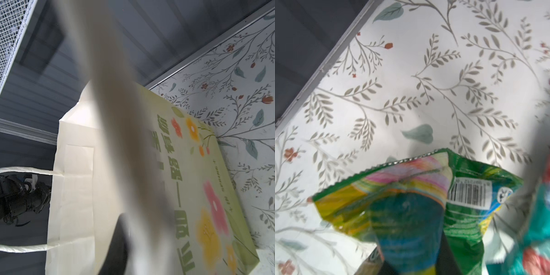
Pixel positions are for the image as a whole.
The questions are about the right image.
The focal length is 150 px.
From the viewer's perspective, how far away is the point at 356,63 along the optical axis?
15.9 centimetres

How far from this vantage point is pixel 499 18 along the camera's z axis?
152 mm

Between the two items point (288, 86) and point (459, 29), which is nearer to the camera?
point (459, 29)

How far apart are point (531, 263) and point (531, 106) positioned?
0.138 metres

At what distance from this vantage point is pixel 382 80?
157mm

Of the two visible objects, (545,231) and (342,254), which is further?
(342,254)

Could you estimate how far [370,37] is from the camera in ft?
0.519

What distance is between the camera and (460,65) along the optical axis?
0.154 m

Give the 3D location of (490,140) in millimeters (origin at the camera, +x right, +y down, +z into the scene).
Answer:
(78, 3, 151)

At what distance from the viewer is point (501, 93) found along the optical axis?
151 mm

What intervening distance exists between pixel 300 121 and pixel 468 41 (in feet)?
0.612

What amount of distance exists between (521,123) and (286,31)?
0.245 m

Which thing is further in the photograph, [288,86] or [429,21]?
[288,86]

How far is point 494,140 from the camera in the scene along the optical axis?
0.151 m

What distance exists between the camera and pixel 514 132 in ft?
0.492

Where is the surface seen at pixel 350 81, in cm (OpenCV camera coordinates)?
(-6.3, -5.4, 15.9)

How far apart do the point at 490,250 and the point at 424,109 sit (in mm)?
143
